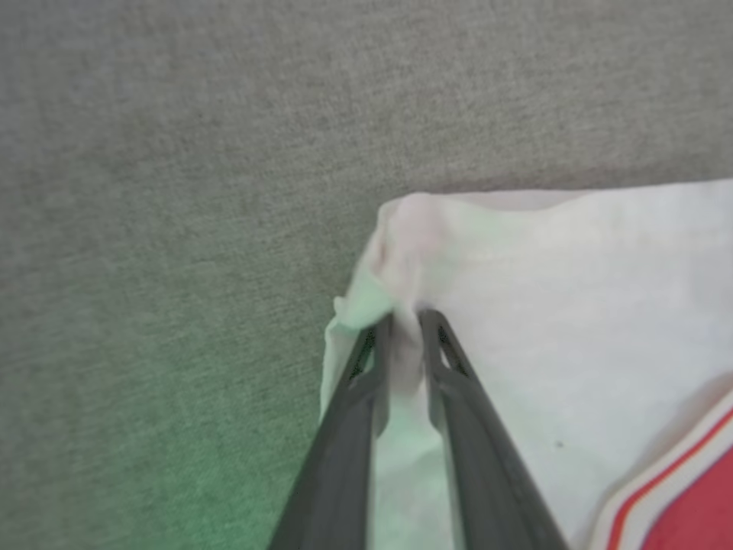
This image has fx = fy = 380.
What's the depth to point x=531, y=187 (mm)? Point x=531, y=187 sits about 116 mm away.
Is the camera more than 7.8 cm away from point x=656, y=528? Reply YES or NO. YES
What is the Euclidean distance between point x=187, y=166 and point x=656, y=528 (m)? Straight line: 0.187 m.
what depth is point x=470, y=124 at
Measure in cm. The depth is 11.5 cm.
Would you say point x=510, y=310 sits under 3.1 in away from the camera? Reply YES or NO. NO
